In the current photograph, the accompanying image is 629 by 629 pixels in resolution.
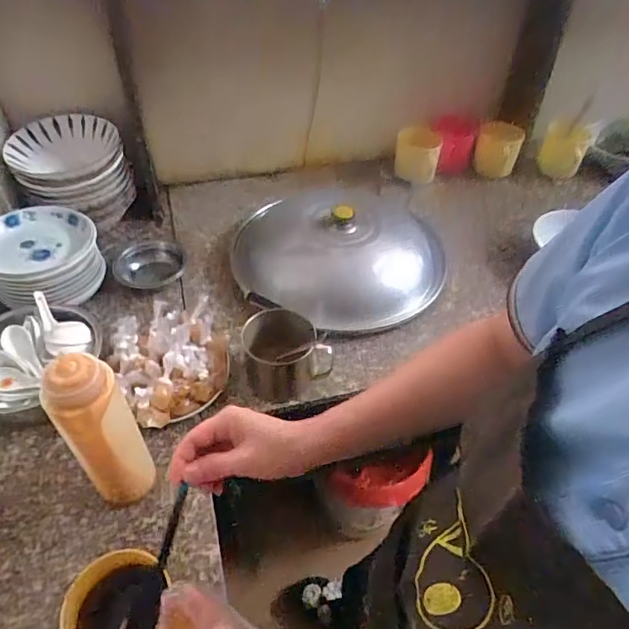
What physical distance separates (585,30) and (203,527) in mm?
1206

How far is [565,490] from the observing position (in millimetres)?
264

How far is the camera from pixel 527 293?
0.39 metres

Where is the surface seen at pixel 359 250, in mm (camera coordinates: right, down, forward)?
(77, -109, 862)

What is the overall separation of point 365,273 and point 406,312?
0.10m

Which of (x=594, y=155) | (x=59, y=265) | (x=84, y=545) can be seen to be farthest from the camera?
(x=594, y=155)

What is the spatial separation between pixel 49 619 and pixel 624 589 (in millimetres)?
572

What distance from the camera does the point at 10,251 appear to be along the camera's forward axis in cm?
81.0

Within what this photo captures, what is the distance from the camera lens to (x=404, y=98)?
1.42 meters

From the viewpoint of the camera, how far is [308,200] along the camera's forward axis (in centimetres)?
93.4

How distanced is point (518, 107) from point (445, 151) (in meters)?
0.20

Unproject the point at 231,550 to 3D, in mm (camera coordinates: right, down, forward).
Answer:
(-211, 598, 1282)

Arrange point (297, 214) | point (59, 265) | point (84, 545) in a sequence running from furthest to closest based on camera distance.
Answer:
1. point (297, 214)
2. point (59, 265)
3. point (84, 545)

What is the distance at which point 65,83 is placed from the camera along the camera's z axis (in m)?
0.98

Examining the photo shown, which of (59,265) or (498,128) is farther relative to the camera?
(498,128)

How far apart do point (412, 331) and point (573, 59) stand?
763 millimetres

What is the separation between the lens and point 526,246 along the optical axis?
1.04 meters

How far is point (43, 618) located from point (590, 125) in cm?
142.1

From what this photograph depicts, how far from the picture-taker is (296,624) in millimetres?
1213

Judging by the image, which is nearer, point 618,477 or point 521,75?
point 618,477

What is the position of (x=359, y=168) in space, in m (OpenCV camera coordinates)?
(0.113, -0.368, 1.272)

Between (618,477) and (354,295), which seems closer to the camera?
(618,477)

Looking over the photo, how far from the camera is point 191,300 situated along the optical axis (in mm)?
893
